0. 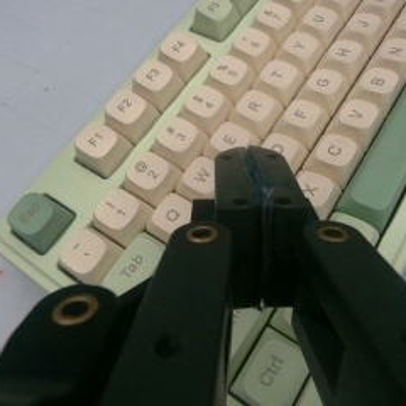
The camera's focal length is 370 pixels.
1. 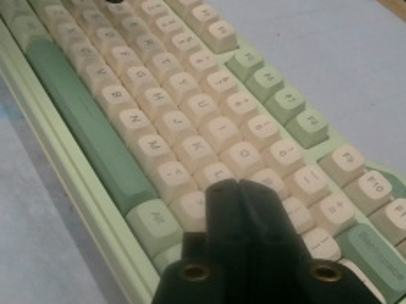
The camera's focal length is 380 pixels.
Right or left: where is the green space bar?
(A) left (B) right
A
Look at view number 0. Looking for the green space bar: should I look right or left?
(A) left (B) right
B
